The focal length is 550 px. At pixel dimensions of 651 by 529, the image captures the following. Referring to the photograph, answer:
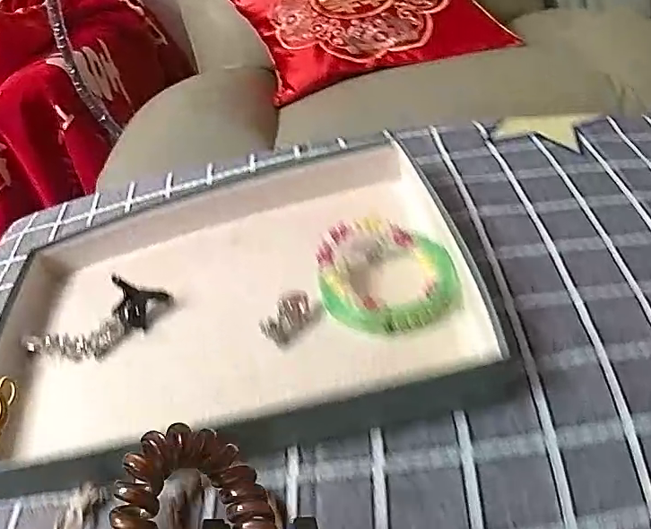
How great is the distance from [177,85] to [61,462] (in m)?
0.807

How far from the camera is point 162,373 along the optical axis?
0.962 feet

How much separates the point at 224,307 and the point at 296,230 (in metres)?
0.078

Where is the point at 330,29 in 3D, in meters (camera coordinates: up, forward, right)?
(0.394, 0.861, 0.018)

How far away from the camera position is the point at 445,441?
23.0 cm

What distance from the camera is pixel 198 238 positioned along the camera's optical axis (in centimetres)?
39.3

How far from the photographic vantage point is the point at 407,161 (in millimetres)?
360

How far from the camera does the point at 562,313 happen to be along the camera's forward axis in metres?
0.274

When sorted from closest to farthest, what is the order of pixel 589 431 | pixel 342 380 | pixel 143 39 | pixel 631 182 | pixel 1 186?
pixel 589 431, pixel 342 380, pixel 631 182, pixel 1 186, pixel 143 39

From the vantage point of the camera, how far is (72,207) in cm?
50.3

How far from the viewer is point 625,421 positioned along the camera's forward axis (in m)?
0.217

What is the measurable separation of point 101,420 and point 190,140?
514 millimetres

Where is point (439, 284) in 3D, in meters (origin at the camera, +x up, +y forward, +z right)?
(-0.009, 0.291, 0.061)

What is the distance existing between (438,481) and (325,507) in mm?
50

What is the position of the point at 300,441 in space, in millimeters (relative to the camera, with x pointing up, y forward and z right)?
(-79, 238, -11)

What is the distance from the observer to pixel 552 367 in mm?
249

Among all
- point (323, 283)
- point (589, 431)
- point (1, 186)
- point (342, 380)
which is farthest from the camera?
point (1, 186)

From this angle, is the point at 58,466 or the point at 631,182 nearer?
the point at 58,466

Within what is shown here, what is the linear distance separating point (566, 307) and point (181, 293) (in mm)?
232

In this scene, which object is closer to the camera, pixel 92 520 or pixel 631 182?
pixel 92 520

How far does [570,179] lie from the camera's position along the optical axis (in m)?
0.369

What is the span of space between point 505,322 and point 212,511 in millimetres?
174

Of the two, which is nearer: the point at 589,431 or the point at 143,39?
the point at 589,431
